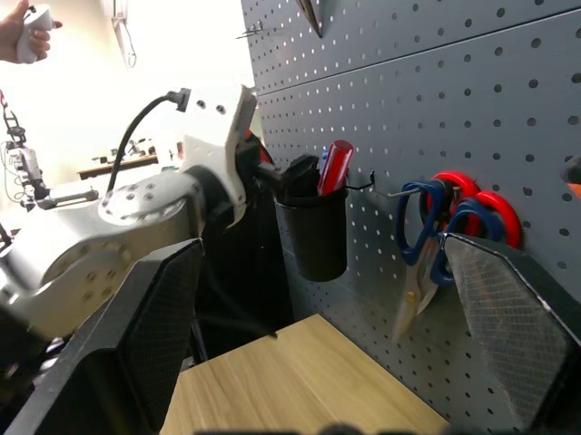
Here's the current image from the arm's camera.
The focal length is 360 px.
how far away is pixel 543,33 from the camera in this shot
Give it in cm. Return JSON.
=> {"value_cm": 20.7}
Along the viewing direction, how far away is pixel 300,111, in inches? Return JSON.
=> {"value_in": 19.9}
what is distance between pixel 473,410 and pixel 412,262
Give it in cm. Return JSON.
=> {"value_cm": 16.8}
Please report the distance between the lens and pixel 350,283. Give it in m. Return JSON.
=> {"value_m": 0.520}
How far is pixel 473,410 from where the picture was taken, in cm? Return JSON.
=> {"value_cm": 35.5}
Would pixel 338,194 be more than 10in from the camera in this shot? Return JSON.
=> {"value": true}
